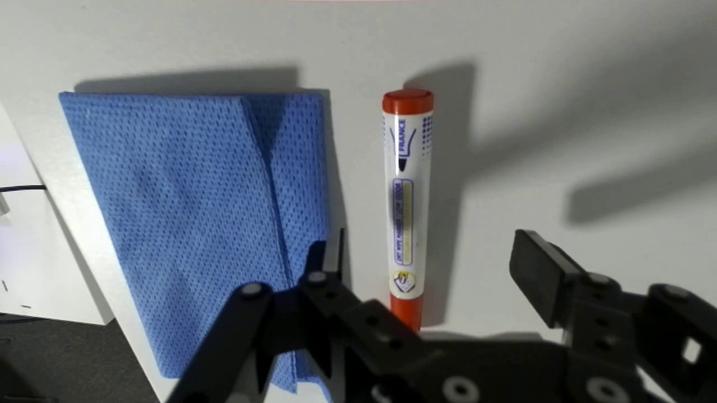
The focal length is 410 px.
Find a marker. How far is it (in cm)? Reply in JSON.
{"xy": [406, 102], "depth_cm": 15.5}
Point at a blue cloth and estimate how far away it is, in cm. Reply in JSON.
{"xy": [205, 164], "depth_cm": 19.9}
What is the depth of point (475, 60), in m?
0.164
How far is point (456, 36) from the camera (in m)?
0.162
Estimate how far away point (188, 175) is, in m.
0.205
